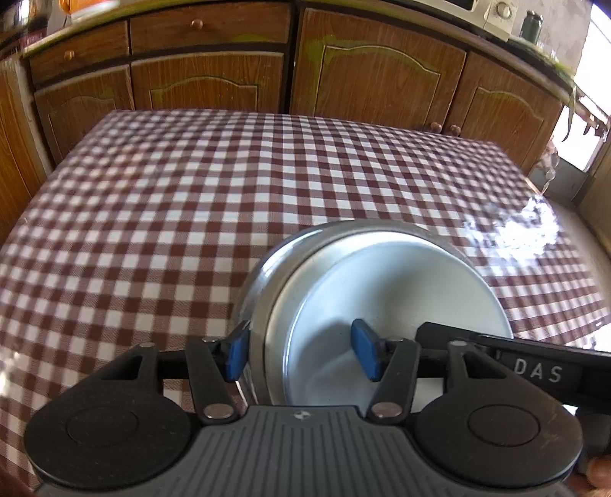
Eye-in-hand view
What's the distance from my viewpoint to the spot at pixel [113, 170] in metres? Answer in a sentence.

In this image, the depth of the spot at pixel [113, 170] is roughly 0.318 m.

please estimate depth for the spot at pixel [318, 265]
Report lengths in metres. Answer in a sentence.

The camera is separated from the spot at pixel [318, 265] by 0.136 m.

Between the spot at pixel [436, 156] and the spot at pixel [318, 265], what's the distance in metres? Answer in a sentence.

A straight line from the spot at pixel [436, 156] to the spot at pixel [318, 265] would be 0.420 m long.

